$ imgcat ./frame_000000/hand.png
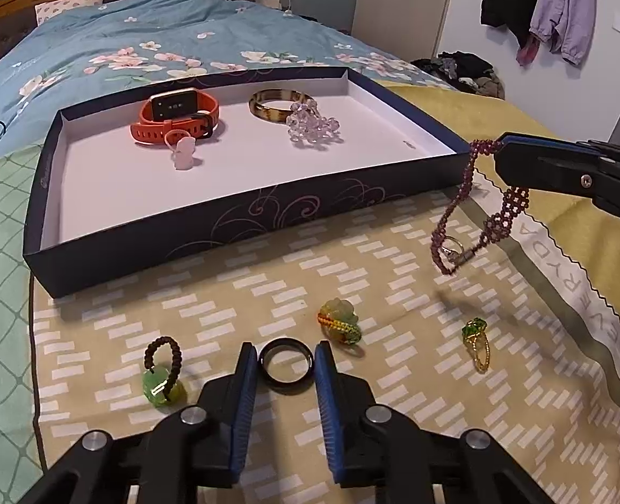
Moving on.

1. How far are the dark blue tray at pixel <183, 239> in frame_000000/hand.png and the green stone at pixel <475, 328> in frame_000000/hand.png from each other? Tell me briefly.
My estimate is 5.8 in.
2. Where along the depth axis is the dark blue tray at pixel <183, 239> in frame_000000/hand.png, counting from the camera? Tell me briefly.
Somewhere near 5.8 in.
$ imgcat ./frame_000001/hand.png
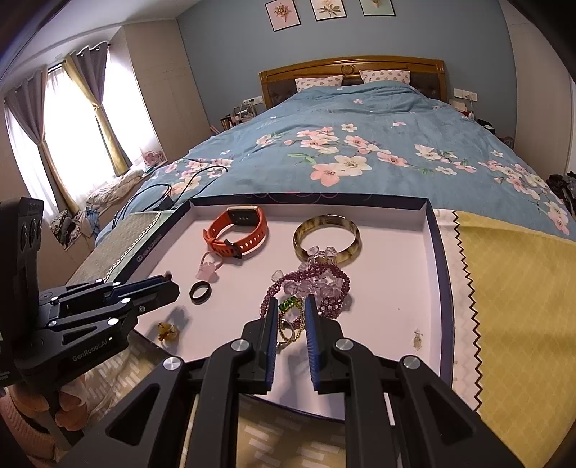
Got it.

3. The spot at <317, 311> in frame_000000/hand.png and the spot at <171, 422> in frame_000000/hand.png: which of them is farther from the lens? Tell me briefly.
The spot at <317, 311> in frame_000000/hand.png, I'd say.
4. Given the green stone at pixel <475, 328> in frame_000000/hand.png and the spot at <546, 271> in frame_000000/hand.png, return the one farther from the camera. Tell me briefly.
My answer is the spot at <546, 271> in frame_000000/hand.png.
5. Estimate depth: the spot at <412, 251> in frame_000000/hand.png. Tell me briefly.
About 7.2 in.
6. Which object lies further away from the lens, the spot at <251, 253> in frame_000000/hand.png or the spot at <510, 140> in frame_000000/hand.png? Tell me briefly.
The spot at <251, 253> in frame_000000/hand.png is further.
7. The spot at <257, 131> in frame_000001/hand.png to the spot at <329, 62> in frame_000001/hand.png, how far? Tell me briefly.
About 53.8 in.
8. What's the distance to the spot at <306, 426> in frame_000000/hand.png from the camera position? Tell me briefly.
It's 4.4 in away.
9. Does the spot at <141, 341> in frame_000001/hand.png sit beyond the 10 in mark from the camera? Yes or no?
No.
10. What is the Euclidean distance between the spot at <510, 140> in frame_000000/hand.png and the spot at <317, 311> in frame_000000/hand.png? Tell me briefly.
They're about 4.4 in apart.
